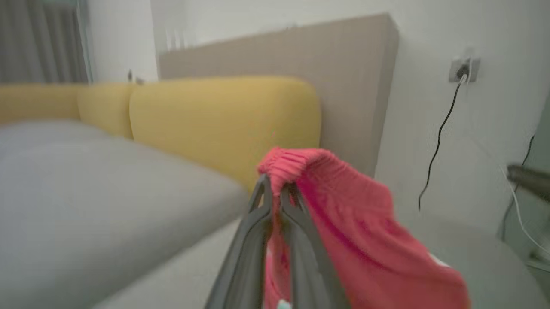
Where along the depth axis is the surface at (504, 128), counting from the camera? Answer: 29.2 inches
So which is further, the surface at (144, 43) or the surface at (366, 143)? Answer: the surface at (144, 43)
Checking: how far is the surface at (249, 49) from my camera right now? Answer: 40.1 inches
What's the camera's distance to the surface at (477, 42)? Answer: 28.8 inches
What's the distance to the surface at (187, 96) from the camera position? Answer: 35.2 inches
